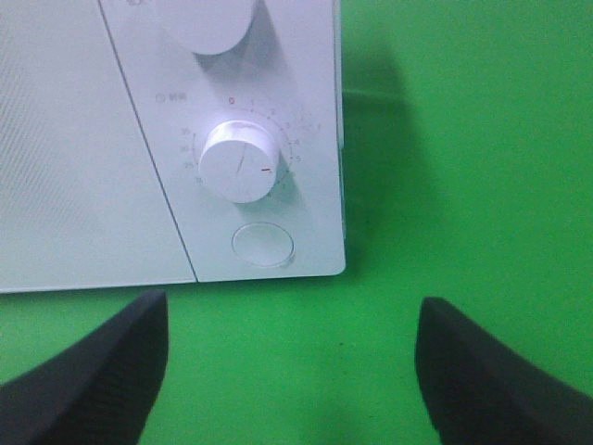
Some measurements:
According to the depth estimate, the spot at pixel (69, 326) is 292 mm from the camera.
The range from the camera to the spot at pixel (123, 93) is 210 mm.
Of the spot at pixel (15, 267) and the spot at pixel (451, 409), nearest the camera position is the spot at pixel (451, 409).
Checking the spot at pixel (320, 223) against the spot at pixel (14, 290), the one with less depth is the spot at pixel (320, 223).
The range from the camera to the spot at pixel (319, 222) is 250 mm.
